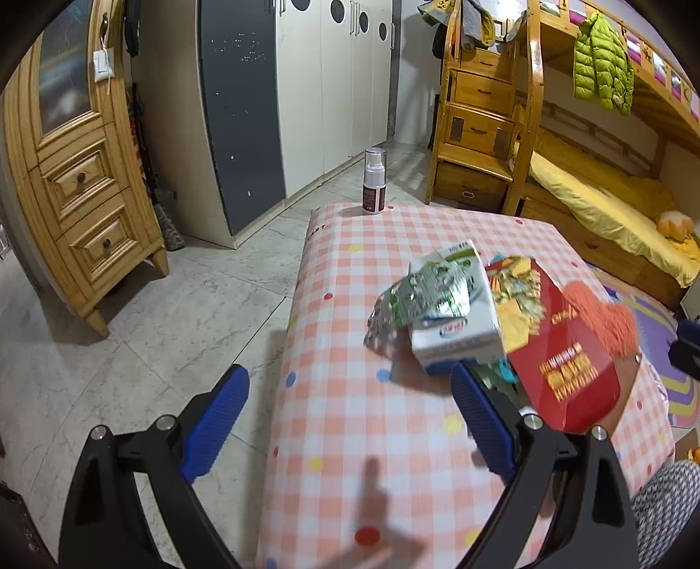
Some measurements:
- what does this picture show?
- a gripper's view of a checked table with packaging piled on it, in a bedroom with a wooden bunk bed and wardrobes.
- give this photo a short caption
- cluttered checked table in a bedroom
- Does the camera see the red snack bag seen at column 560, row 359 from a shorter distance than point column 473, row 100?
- yes
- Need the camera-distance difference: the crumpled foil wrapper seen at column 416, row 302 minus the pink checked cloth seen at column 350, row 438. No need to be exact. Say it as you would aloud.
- four centimetres
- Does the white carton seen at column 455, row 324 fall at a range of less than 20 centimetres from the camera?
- yes
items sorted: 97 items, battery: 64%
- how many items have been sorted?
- 97 items have been sorted.
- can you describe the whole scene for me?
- a table with a pink and white checked cover stands in a bedroom, with a small pump bottle at the far end and a pile of packaging on the right side. behind it there's a wooden bunk bed with yellow bedding, and tall wardrobes and a wooden cabinet stand to the left. two dark gripper arms with blue pads reach in from the bottom.
